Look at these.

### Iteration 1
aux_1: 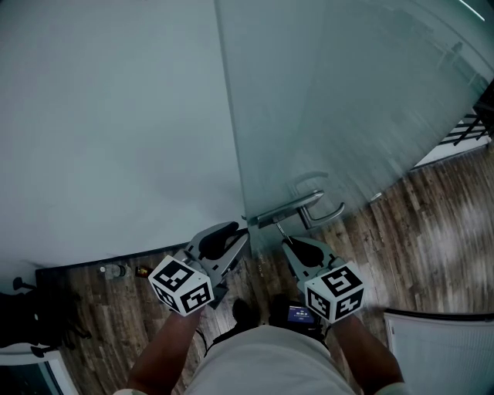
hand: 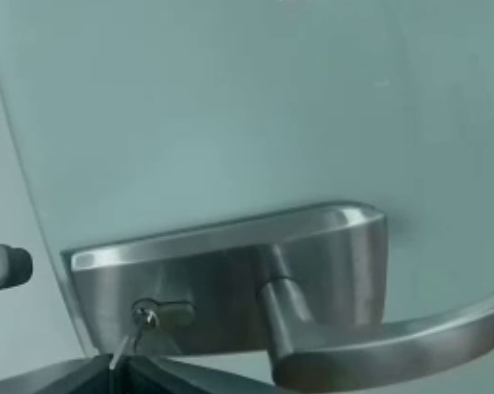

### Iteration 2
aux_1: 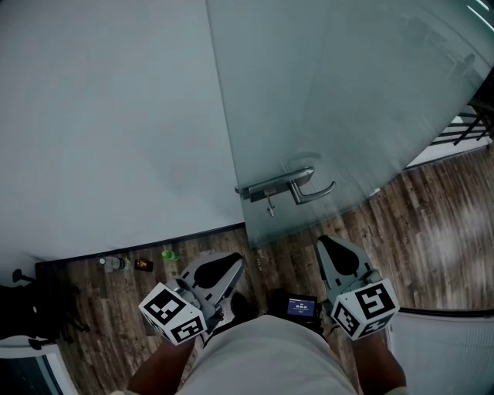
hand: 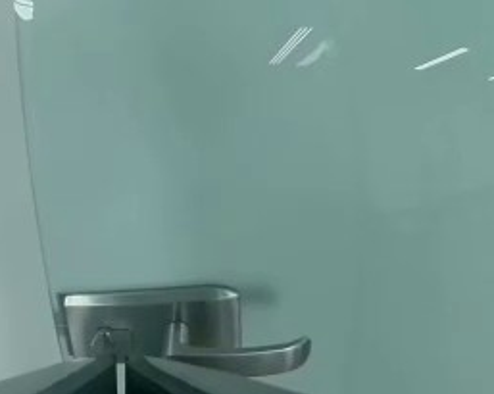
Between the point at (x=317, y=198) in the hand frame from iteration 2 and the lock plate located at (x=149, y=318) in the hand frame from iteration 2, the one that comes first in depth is the lock plate located at (x=149, y=318) in the hand frame from iteration 2.
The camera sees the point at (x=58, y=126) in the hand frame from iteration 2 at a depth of 8.8 inches.
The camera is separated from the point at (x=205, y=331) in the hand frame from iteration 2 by 10.0 inches.
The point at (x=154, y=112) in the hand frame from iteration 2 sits 9.8 inches from the camera.
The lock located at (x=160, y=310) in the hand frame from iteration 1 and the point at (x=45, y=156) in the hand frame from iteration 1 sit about 4.5 inches from each other.
